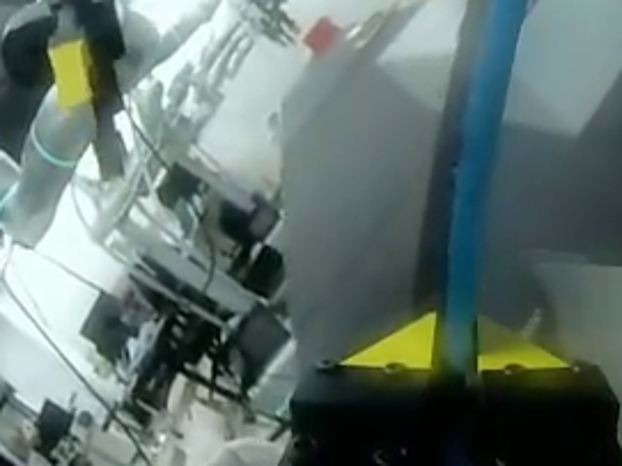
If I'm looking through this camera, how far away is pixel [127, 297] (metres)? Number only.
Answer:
5.08
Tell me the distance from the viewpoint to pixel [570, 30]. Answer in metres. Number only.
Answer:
0.29
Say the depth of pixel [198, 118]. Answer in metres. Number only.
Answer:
3.05
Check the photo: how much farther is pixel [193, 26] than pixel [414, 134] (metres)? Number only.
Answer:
0.86
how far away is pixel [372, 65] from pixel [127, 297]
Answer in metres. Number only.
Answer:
4.57
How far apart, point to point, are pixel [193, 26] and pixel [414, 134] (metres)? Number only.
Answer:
1.16
